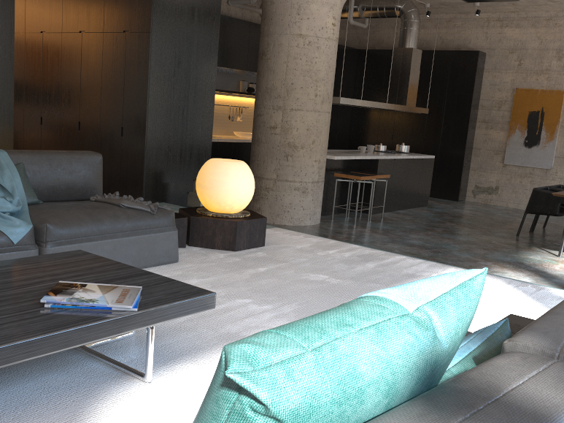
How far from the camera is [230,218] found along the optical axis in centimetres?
486

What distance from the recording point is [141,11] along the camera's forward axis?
21.3 feet

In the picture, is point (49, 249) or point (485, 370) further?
point (49, 249)

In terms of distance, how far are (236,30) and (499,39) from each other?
5477 millimetres

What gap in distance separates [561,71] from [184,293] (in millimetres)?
11844

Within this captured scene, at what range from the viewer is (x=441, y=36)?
13.9 m

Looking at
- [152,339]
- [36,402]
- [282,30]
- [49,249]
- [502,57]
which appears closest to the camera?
[36,402]

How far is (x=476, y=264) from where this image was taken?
7369 mm

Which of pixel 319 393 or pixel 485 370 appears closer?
pixel 319 393

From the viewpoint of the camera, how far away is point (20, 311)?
85.4 inches

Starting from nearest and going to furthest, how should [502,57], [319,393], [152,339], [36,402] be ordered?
[319,393] < [36,402] < [152,339] < [502,57]

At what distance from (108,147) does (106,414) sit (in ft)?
16.9

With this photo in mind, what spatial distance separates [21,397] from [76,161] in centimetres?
230

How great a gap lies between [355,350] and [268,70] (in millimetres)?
8110

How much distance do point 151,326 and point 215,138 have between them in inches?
366

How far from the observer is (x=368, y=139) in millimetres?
14593

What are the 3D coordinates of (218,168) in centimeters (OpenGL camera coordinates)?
(-48, 32, -487)

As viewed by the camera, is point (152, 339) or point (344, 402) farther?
point (152, 339)

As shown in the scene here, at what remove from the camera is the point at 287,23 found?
848 cm

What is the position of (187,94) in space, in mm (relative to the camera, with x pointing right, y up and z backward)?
(-1018, 1250, -6957)

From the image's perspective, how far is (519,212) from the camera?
1248cm

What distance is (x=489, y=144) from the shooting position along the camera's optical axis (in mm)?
13401

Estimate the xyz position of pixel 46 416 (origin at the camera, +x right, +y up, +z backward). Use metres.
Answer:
(-0.77, -0.67, -2.08)
